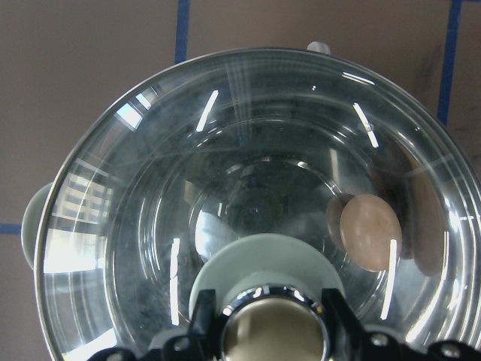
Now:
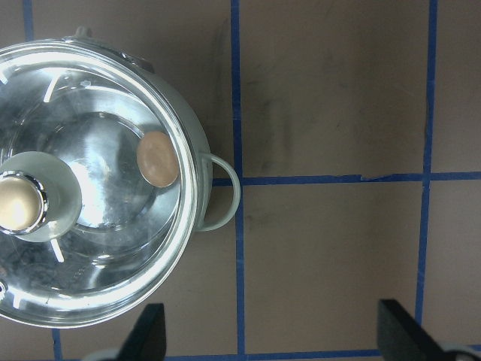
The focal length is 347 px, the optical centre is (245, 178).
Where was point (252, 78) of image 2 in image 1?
[463, 124]
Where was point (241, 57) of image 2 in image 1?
[452, 96]
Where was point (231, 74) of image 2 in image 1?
[437, 115]
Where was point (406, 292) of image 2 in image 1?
out of view
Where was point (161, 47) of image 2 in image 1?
hidden
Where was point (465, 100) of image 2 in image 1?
out of view
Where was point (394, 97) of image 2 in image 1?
out of view
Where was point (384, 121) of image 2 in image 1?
out of view
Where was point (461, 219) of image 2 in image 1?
out of view
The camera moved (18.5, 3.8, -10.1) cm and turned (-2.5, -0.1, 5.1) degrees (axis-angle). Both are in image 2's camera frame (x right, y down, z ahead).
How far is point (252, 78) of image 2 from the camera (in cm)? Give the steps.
In image 1: (463, 124)
Lens distortion: small
Without the rotation = (463, 124) rotated by (2.5, 0.1, -5.1) degrees = (459, 89)
Shift in x = 459 − 252 = 207 px
Pixels from centre = 459 − 245 = 214 px
Depth = (focal length × move right − pixels from centre × move ahead) / shift = (347 × 18.5 − 214 × (-10.1)) / 207 = (6419.5 − (-2161.4)) / 207 = 8580.9 / 207 = 41.5 cm
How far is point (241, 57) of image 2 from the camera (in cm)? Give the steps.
In image 1: (452, 96)
Lens distortion: small
Without the rotation = (452, 96) rotated by (2.5, 0.1, -5.1) degrees = (447, 61)
Shift in x = 447 − 241 = 206 px
Pixels from centre = 447 − 245 = 202 px
Depth = (focal length × move right − pixels from centre × move ahead) / shift = (347 × 18.5 − 202 × (-10.1)) / 206 = (6419.5 − (-2040.2)) / 206 = 8459.7 / 206 = 41.1 cm
